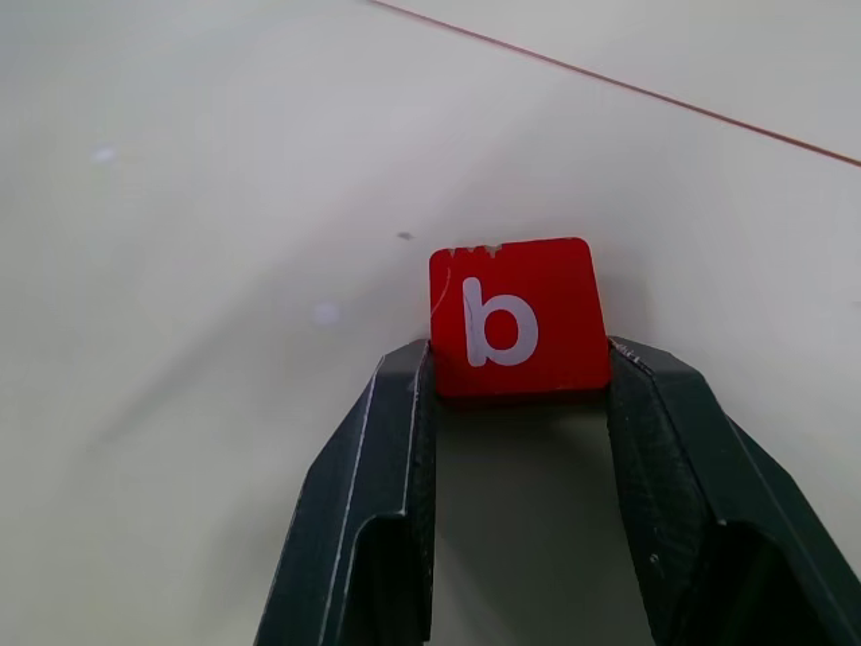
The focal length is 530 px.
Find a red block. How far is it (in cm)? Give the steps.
Position in the image: (515, 306)
Edge pixels: (430, 324), (600, 312)
Span in the image = √((600 − 430)² + (324 − 312)²) = 170 px
Actual span ≈ 3.0 cm
Depth = focal length × actual span ÷ span in the image = 530 × 3.0 ÷ 170 = 9.4 cm
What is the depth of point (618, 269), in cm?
11.2
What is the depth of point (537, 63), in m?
0.147
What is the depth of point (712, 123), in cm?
12.8
